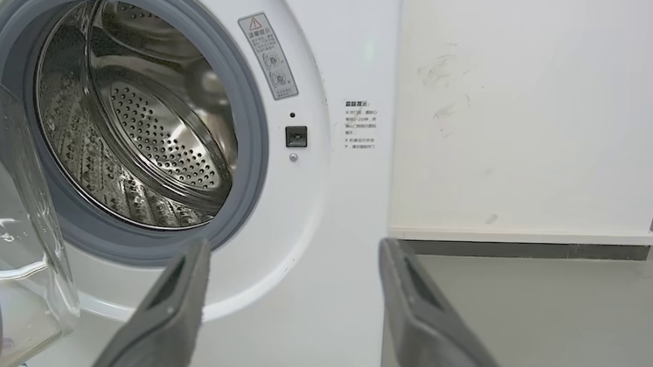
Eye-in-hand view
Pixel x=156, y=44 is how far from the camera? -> About 797 millimetres.
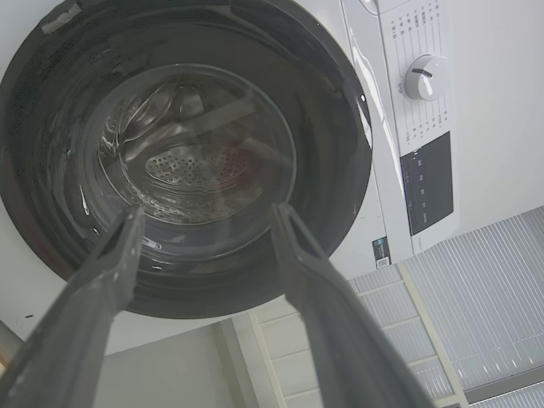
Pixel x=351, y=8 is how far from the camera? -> About 391 millimetres.
